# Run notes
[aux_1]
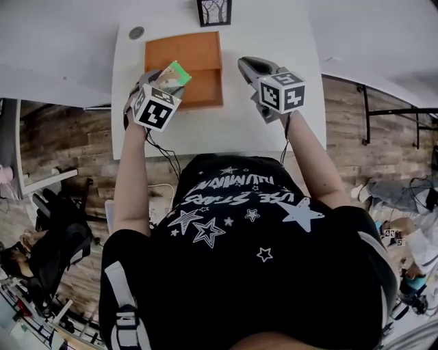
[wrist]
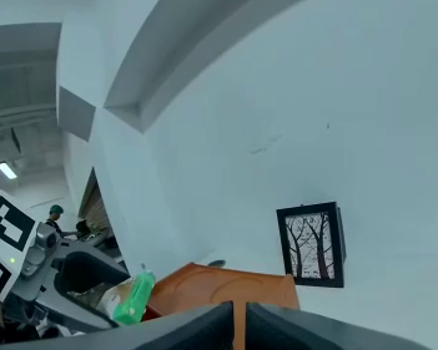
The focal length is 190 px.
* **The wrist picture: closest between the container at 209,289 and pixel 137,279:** pixel 137,279
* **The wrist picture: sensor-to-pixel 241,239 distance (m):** 0.59
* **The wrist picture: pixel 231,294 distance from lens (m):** 0.26
